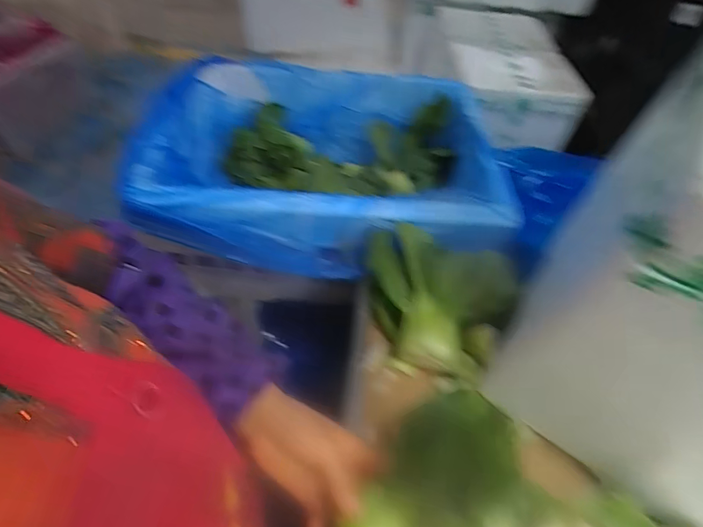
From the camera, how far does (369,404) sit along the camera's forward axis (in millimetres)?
501

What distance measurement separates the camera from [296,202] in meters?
0.599

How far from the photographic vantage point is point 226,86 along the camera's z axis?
0.828m

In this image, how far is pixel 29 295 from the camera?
20.8 cm

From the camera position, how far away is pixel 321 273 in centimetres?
62.1

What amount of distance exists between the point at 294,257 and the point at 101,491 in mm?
467

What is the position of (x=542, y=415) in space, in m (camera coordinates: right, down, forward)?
(0.216, 0.172, 0.452)

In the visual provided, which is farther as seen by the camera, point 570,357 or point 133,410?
point 570,357

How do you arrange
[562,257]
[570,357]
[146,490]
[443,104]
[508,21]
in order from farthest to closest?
[508,21] → [443,104] → [562,257] → [570,357] → [146,490]

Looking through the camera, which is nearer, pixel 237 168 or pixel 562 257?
pixel 562 257

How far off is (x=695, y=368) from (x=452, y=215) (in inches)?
13.65

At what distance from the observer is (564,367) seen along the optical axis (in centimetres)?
44.0

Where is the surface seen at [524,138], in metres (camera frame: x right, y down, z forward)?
(0.500, -0.361, 1.166)

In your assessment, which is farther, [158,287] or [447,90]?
[447,90]

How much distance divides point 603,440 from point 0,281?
516 millimetres

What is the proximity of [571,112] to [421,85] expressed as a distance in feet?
1.533

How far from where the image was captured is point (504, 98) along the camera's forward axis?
1.006 metres

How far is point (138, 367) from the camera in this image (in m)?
0.227

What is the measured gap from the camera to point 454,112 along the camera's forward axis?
80.1 centimetres

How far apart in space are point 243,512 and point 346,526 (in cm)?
8.0

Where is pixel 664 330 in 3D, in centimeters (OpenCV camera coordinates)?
(29.2, 6.2, 37.4)

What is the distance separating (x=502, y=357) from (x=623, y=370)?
0.416 ft

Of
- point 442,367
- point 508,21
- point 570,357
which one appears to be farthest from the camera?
point 508,21
